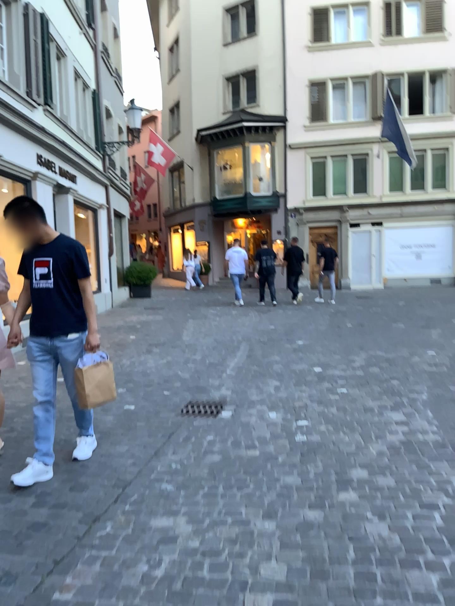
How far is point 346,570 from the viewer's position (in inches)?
80.4

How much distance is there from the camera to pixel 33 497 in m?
2.81

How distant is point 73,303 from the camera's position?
10.4ft

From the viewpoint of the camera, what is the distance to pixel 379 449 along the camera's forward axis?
10.8 feet

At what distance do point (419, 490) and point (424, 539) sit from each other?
1.62ft

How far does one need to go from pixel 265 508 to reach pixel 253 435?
111 centimetres

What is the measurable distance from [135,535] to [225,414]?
1.93 m

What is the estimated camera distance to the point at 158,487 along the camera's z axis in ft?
9.62

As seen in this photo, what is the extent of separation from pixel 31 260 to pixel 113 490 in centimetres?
148

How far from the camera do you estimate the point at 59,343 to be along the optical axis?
319 cm

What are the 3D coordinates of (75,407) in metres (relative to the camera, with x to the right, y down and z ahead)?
(-0.94, 0.69, 3.16)

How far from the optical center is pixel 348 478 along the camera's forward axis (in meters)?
2.91

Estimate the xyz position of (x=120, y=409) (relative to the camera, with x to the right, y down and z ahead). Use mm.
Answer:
(-930, 997, 4465)

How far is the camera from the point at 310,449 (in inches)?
132

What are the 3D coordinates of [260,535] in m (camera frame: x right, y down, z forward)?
(0.16, 1.11, 2.36)

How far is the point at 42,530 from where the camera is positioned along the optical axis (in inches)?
97.6
